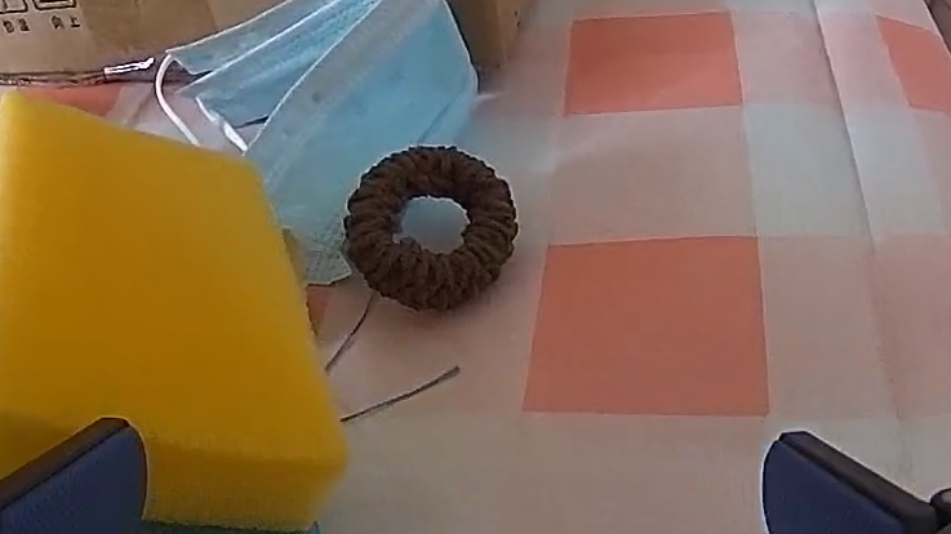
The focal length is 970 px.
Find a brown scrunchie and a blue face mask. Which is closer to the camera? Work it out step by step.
Brown scrunchie: pixel (408, 272), depth ~ 23.5 cm
Blue face mask: pixel (358, 69), depth ~ 26.6 cm
Depths: 23.5 < 26.6
Closer to the camera: brown scrunchie
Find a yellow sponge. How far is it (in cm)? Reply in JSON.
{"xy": [128, 266], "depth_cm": 17.3}
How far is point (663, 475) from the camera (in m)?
0.197
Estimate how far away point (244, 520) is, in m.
0.171
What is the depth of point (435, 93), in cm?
28.1
